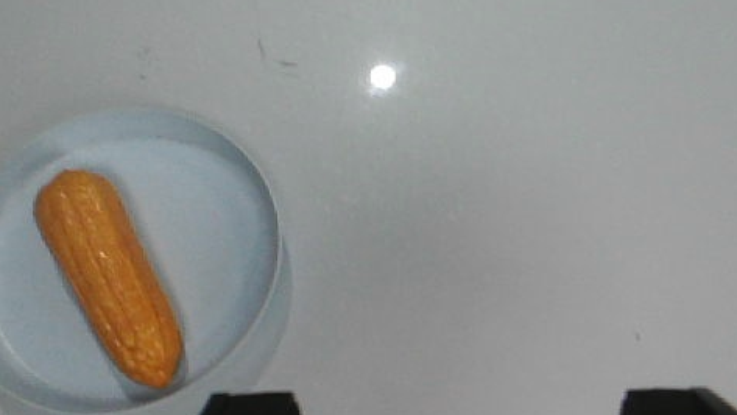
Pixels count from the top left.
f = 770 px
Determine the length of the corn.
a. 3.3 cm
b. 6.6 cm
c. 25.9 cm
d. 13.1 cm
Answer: d
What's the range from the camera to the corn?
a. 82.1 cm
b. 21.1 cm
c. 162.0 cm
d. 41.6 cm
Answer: d
